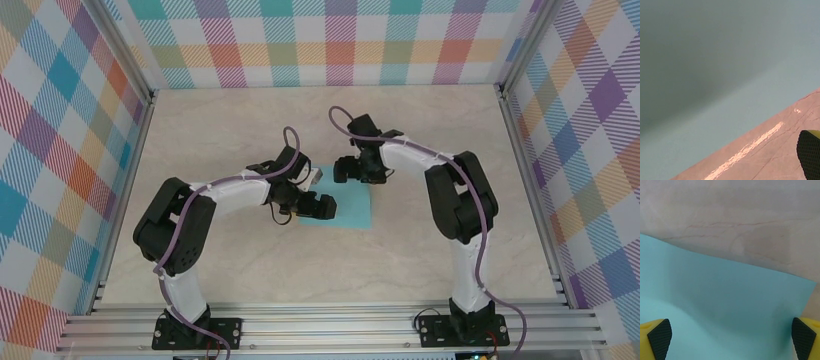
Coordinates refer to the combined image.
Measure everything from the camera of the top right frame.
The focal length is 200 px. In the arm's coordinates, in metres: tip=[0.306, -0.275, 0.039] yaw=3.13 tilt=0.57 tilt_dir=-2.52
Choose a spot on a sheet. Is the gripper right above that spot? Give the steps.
Sheet: at (695, 34)
Where the gripper would land: (687, 125)
Error right in the picture ≈ 0.004 m
Error up in the picture ≈ 0.049 m
Picture right, in the arm's axes = (cos(yaw), sin(yaw)) = (cos(3.13), sin(3.13)) = (-1.000, 0.012)
Picture up, in the arm's axes = (-sin(yaw), cos(yaw)) = (-0.012, -1.000)
Move = error right × picture right + error up × picture up = 0.004 × (-1.000, 0.012) + 0.049 × (-0.012, -1.000) = (-0.005, -0.049) m
Goal = tip + move = (0.306, -0.275) + (-0.005, -0.049) = (0.301, -0.324) m
Length of the move = √((-0.005)² + (-0.049)²) = 0.049 m
Lined up (within 0.02 m)? 0.049 ≥ 0.02, so no
